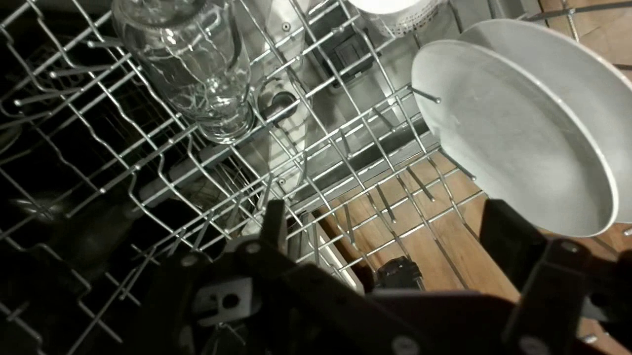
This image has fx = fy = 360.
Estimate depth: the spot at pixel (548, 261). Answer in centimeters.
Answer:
approx. 10.2 cm
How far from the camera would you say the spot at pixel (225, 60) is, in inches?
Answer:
approx. 10.1 in
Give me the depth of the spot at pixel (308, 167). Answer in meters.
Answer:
approx. 0.440 m
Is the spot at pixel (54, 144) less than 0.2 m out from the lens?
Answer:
no
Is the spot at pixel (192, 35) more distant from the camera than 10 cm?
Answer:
yes
